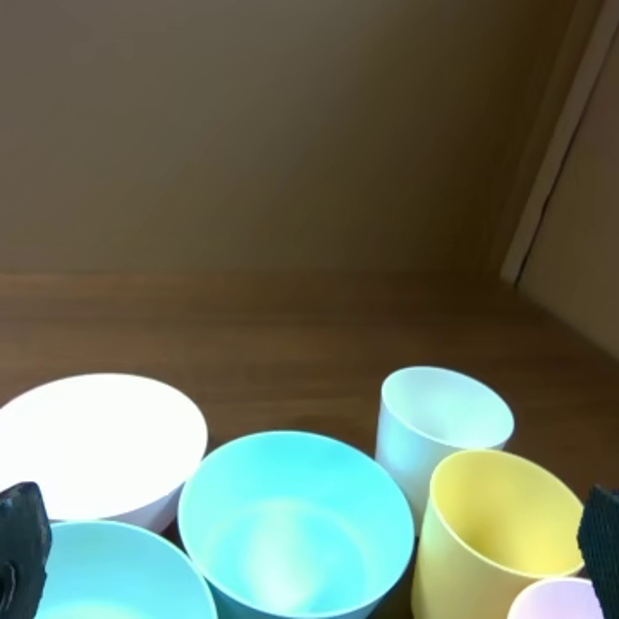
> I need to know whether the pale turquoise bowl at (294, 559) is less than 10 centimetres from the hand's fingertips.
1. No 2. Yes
1. No
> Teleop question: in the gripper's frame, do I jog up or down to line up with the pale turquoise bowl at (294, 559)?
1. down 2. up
1. down
